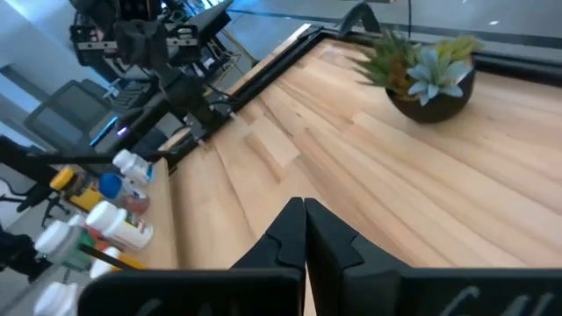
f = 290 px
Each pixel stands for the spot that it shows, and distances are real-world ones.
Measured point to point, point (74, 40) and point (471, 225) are 55.3 cm apart.
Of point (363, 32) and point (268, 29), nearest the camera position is point (363, 32).
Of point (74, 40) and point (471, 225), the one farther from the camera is point (74, 40).
